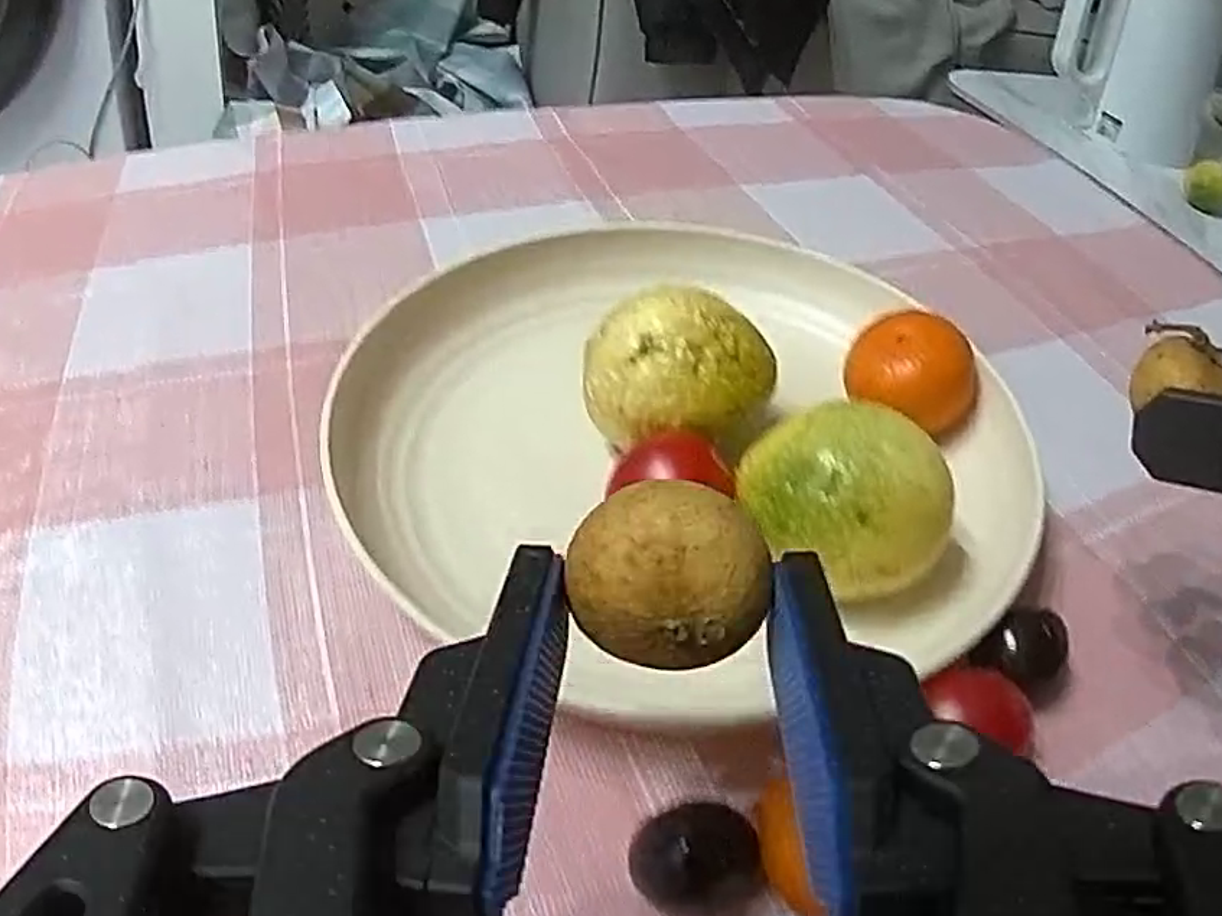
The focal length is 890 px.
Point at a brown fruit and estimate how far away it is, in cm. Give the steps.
Position in the image: (670, 595)
Edge pixels: (566, 576), (768, 576)
Span in pixels = 768 - 566 = 202 px
Physical span ≈ 2.6 cm
Distance from the camera = focal length × physical span / span in pixels = 890 × 2.6 / 202 = 11.5 cm
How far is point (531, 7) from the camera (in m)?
1.489
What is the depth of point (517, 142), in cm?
44.4
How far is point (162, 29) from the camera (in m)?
1.128
